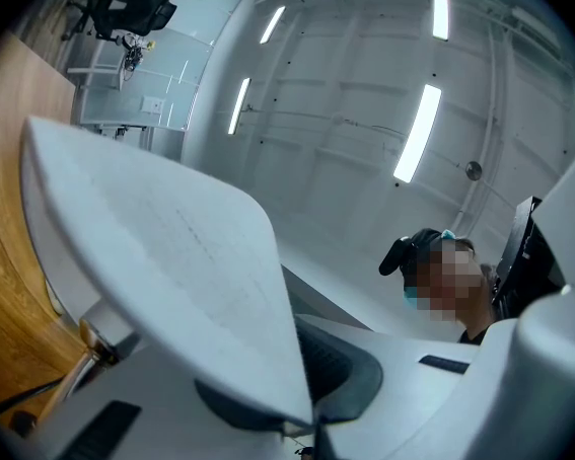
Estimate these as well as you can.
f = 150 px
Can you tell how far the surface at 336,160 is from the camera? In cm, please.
234.2 centimetres
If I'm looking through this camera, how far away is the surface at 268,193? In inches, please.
126.8 inches
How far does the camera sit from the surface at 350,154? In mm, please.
2192 millimetres
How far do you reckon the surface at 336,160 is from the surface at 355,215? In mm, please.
948 millimetres
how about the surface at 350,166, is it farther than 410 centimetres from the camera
no
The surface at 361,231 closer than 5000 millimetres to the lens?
yes
